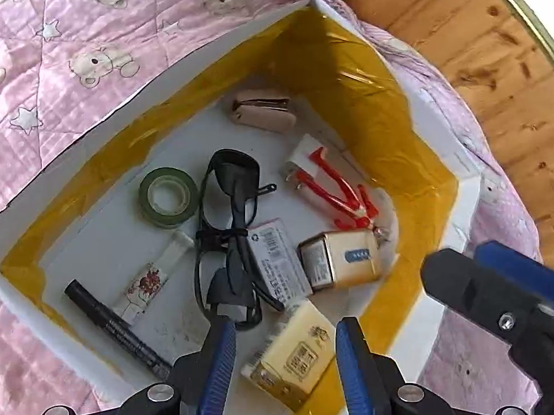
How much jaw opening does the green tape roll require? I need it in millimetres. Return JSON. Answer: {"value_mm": 46}
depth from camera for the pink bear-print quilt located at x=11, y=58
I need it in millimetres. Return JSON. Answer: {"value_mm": 220}
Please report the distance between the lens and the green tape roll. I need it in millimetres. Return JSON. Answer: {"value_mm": 261}
